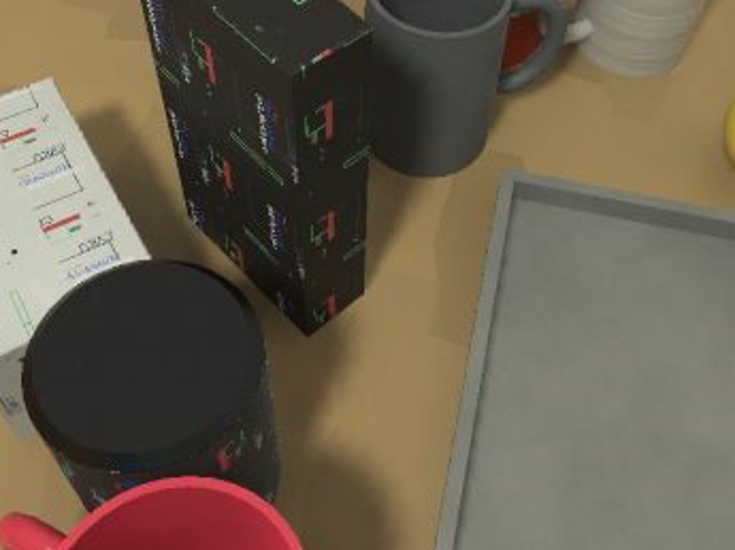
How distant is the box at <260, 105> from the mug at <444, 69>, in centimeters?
12.2
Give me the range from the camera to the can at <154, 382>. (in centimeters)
31.1
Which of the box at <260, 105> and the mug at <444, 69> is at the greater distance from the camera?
mug
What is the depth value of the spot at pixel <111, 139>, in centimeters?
50.1
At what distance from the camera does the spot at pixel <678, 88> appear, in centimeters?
52.9
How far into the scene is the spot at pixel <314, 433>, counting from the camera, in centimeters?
42.0
